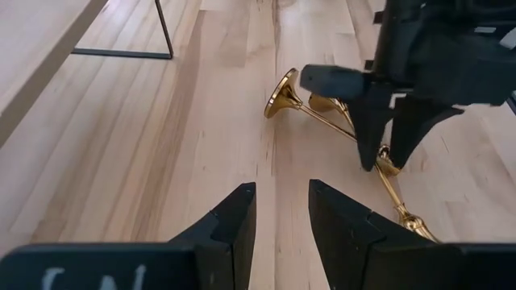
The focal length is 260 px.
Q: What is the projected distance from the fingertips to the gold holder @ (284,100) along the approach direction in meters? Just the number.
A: 0.203
